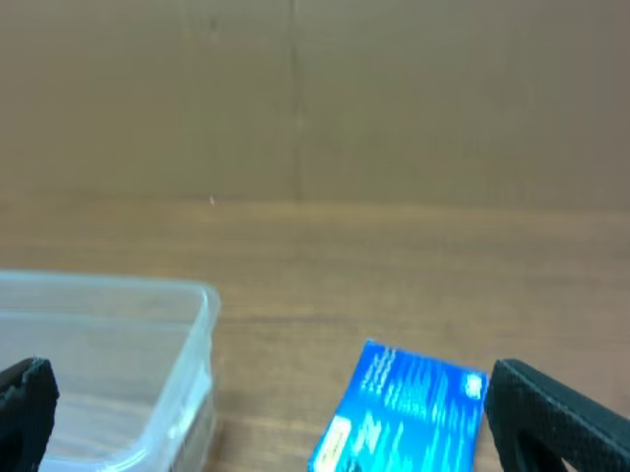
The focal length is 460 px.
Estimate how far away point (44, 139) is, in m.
0.682
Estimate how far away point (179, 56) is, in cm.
58.1
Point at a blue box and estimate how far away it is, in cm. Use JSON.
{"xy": [403, 427], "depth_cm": 26.3}
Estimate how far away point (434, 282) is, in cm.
44.5
